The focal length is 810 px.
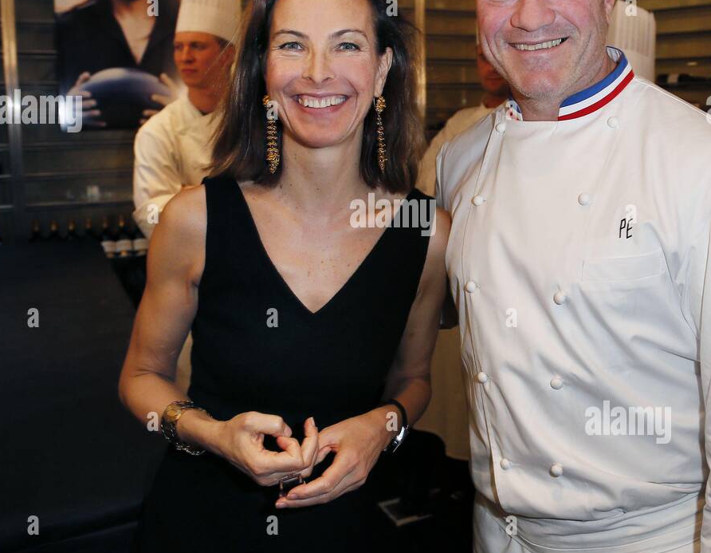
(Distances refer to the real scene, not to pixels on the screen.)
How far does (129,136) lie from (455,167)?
4.44 meters

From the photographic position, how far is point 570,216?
4.14 feet

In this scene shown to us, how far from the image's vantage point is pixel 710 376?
45.2 inches

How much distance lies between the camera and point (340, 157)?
1.47 m

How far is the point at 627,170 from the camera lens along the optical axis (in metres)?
1.22

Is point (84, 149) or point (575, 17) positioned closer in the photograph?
point (575, 17)

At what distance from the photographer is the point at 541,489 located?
50.1 inches

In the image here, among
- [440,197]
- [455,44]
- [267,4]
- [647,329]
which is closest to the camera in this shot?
[647,329]

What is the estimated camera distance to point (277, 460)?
113 centimetres

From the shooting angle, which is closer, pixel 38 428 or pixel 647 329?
pixel 647 329

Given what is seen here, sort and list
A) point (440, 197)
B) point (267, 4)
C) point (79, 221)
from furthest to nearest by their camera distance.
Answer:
point (79, 221) > point (440, 197) > point (267, 4)

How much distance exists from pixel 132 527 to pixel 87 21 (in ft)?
15.0

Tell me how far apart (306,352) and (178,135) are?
2085mm

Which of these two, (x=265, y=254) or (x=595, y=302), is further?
(x=265, y=254)

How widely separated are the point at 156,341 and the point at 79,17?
4367 millimetres

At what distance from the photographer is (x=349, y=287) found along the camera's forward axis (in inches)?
57.4

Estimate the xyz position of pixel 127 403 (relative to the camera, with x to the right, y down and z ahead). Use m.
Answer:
(-0.41, 0.23, 1.50)

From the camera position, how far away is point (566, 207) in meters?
1.27

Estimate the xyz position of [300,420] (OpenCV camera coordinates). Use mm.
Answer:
(-95, 253, 1431)

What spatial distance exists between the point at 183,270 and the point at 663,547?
926 millimetres

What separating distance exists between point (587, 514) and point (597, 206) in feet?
1.56

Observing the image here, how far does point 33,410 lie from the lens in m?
1.77

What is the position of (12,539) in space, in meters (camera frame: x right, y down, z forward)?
(-0.53, 0.40, 1.28)
